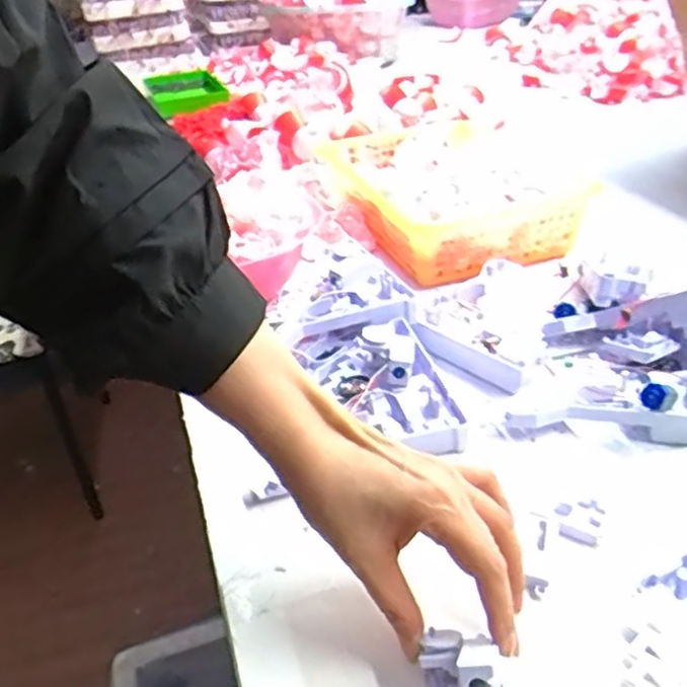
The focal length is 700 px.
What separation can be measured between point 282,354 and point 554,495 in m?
0.215

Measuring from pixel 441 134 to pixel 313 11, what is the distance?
743 mm

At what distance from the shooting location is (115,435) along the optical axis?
1674mm

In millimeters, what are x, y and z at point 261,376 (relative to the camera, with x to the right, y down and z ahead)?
(-42, 17, 362)

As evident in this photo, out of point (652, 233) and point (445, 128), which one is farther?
point (445, 128)

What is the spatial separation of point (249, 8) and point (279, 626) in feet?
6.167

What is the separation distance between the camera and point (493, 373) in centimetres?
57.3

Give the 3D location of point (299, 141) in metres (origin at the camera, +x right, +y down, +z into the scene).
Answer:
(-0.063, -0.289, 1.000)

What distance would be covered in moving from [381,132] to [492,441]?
0.582m

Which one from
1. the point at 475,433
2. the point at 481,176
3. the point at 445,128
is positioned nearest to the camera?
the point at 475,433

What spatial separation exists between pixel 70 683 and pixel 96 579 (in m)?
0.192

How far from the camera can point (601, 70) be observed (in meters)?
1.380

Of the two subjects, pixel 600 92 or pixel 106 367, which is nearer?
pixel 106 367

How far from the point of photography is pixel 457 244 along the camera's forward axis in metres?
0.698

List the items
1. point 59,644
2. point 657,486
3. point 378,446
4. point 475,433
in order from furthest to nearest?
point 59,644
point 475,433
point 657,486
point 378,446

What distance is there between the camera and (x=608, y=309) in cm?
58.5

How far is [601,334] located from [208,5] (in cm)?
172.5

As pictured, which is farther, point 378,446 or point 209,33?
point 209,33

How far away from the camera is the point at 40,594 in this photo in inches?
51.85

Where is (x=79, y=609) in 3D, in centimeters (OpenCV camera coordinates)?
(-49.1, 49.4, 129.9)

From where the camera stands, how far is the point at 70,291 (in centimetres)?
34.1

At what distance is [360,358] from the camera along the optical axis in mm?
577

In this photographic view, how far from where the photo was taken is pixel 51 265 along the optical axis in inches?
13.25
